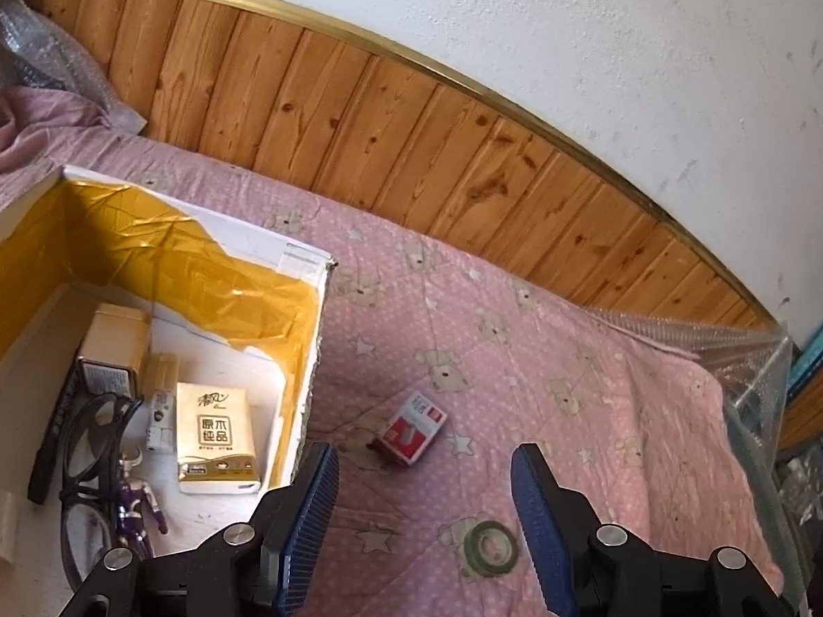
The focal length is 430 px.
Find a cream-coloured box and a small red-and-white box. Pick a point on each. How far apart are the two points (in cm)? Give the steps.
Cream-coloured box: at (113, 345), depth ≈ 22.6 cm
Small red-and-white box: at (413, 431), depth ≈ 34.7 cm
Difference in the image plane ≈ 20.8 cm
Depth difference = 34.7 - 22.6 = 12.1 cm
Distance = sqrt(difference in the image plane^2 + depth difference^2) = sqrt(20.8^2 + 12.1^2) = 24.1 cm
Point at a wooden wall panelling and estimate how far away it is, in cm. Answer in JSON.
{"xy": [358, 114], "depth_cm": 48.5}
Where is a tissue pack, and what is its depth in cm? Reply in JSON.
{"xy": [214, 438], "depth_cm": 24.7}
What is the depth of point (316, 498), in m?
0.095
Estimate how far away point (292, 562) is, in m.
0.073
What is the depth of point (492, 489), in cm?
36.1
